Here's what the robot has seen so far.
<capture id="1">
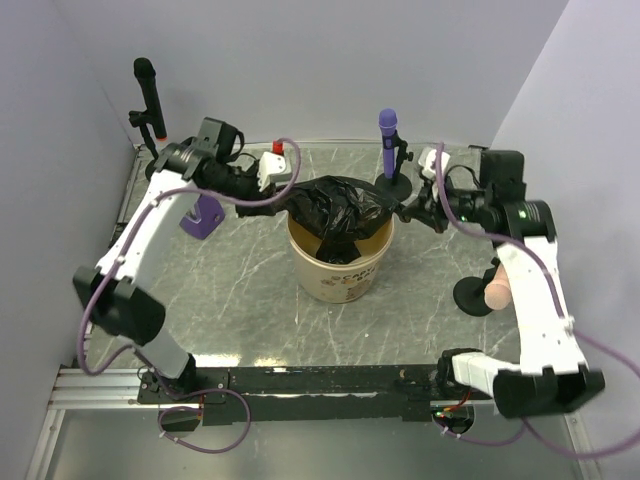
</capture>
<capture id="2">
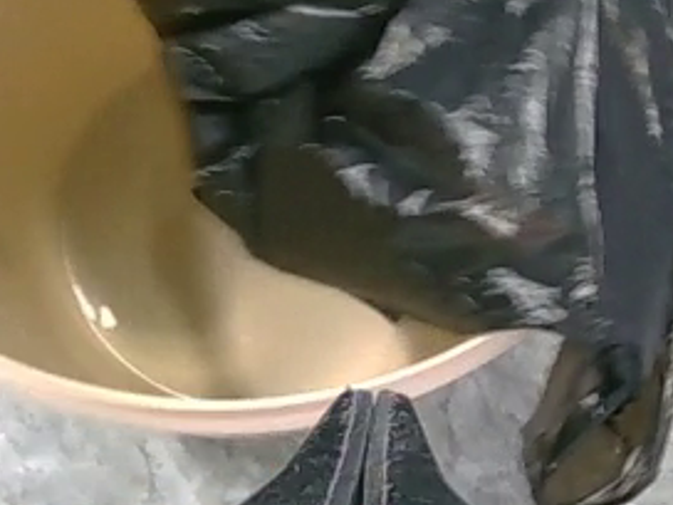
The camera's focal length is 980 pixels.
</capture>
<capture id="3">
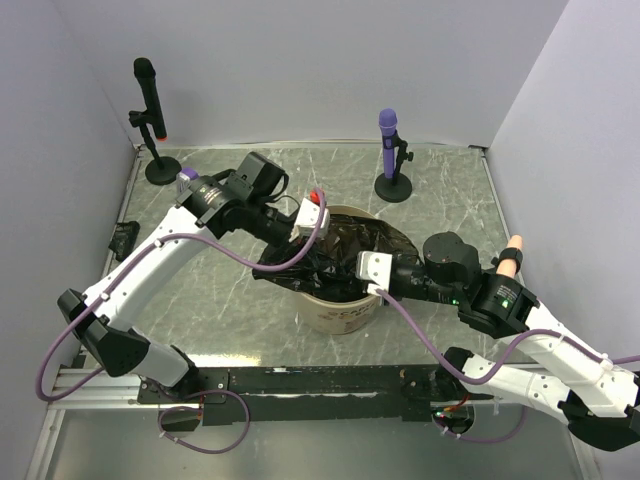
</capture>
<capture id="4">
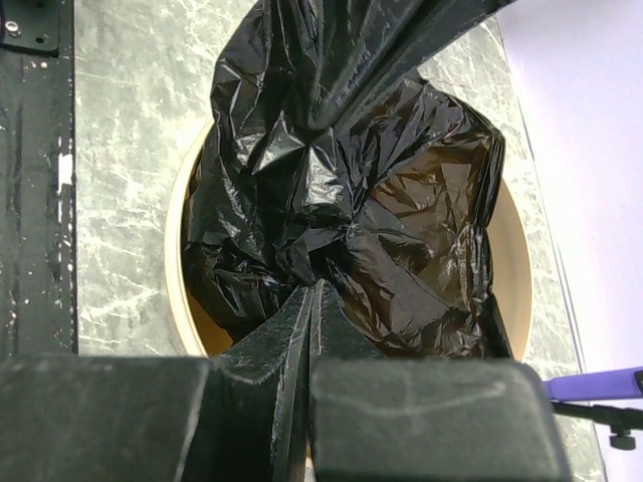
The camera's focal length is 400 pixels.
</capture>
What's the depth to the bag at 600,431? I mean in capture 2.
22.5 cm.
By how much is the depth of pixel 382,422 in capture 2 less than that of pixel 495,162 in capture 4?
14.2 cm.
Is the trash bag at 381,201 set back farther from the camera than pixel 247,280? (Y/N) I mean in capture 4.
Y.
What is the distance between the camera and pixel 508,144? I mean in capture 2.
20.8 cm.
